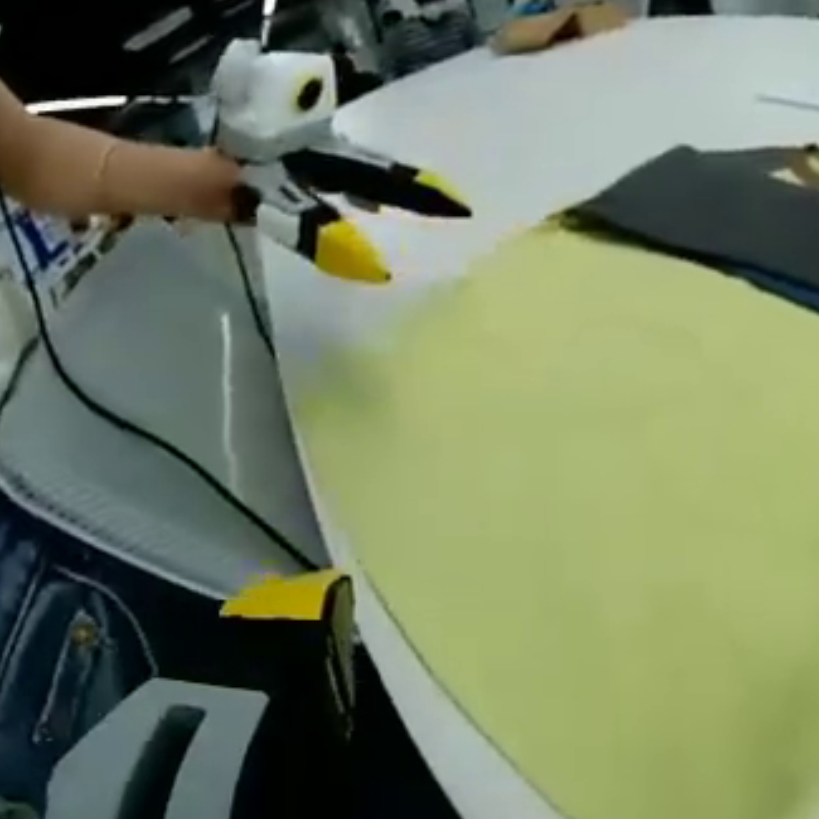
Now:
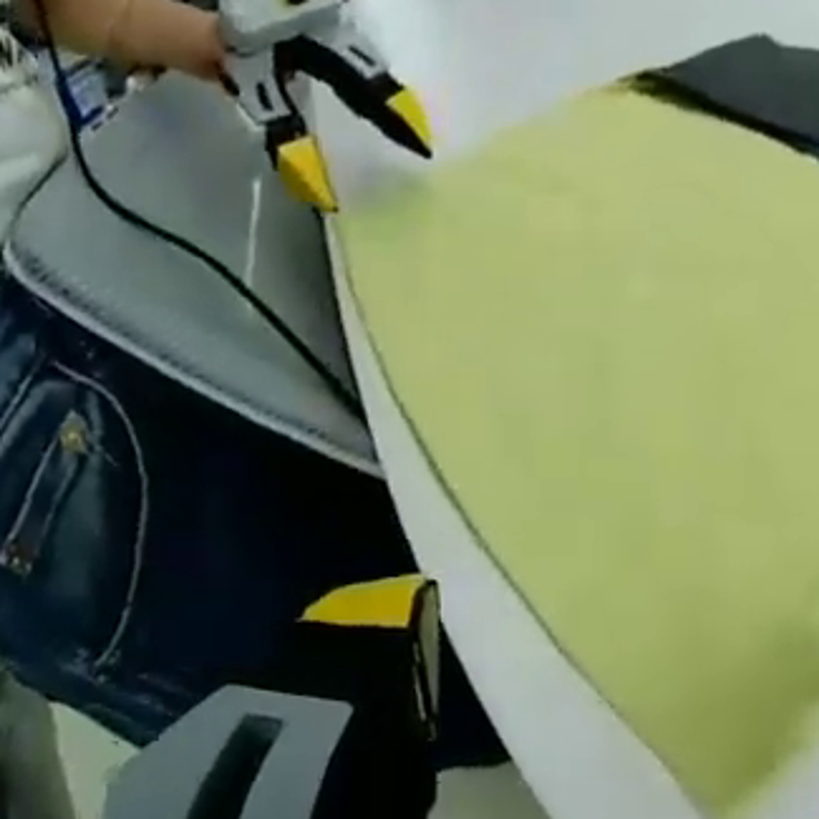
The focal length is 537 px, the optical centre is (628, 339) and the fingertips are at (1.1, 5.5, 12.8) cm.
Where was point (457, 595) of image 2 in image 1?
[444, 757]
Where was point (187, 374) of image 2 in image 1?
[175, 576]
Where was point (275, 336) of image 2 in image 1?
[253, 529]
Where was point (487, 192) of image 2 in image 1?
[430, 363]
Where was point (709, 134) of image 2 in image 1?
[636, 268]
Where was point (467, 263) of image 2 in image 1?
[419, 446]
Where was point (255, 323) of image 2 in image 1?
[234, 520]
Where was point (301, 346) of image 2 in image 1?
[276, 535]
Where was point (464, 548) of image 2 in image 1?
[451, 718]
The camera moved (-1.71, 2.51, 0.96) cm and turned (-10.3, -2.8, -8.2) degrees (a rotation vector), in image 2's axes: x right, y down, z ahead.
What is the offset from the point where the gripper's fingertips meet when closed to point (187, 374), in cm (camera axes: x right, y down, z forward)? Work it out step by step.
In image 1: (175, 576)
Lens distortion: too large to triangulate
Depth ≈ 15.1 cm
Right of the camera ≈ -16.6 cm
Down from the camera ≈ 1.3 cm
Offset = (right, down, depth) − fingertips = (-16.6, 1.3, 15.1) − (1.1, 5.5, 12.8) = (-17.7, -4.2, 2.3) cm
Between the fingers? no
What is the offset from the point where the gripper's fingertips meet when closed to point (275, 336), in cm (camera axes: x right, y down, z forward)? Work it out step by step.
In image 1: (253, 529)
Lens distortion: too large to triangulate
Depth ≈ 20.4 cm
Right of the camera ≈ -15.9 cm
Down from the camera ≈ -0.1 cm
Offset = (right, down, depth) − fingertips = (-15.9, -0.1, 20.4) − (1.1, 5.5, 12.8) = (-17.0, -5.6, 7.6) cm
Between the fingers? no
